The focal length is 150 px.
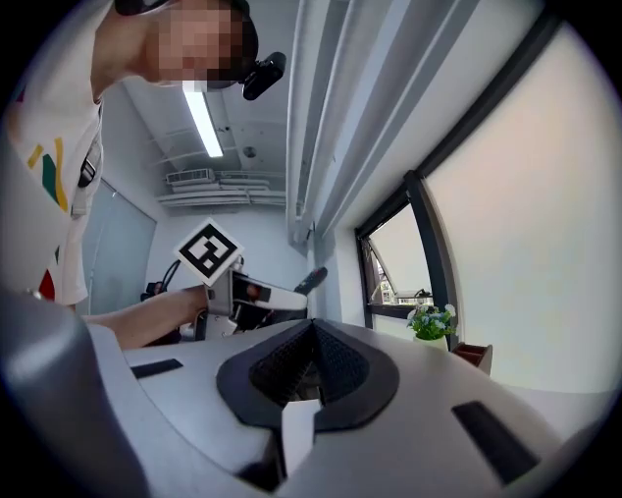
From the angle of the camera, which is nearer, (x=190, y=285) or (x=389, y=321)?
(x=389, y=321)

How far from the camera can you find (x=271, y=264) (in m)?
2.455

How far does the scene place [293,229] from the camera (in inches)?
82.77

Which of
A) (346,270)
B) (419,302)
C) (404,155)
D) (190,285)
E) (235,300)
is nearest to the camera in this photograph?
(235,300)

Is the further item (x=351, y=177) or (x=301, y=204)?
(x=301, y=204)

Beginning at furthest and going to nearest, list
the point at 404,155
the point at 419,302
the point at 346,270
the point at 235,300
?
the point at 346,270 > the point at 419,302 > the point at 404,155 > the point at 235,300

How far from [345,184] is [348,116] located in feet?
2.086

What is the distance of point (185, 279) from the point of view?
6.982ft

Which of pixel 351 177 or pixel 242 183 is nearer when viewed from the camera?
pixel 351 177

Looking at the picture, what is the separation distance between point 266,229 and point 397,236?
2.163 meters

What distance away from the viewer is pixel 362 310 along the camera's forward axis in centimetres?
141.3

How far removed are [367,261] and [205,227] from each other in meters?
1.553

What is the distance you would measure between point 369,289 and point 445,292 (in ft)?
2.877

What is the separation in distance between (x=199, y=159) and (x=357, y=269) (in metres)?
3.219

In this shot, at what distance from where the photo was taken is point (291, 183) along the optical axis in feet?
3.927

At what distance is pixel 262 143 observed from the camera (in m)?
1.992

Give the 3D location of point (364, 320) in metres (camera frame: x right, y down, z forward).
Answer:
(0.540, 0.732, 1.384)

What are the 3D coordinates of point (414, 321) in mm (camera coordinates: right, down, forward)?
(328, 235, 391)

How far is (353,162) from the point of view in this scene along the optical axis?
3.415 ft

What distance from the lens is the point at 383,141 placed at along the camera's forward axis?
0.705m

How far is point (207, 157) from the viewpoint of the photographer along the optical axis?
2.109 m

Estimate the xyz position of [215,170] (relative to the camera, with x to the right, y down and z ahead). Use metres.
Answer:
(-1.880, -1.520, 2.410)

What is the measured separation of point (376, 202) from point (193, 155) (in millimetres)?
3094
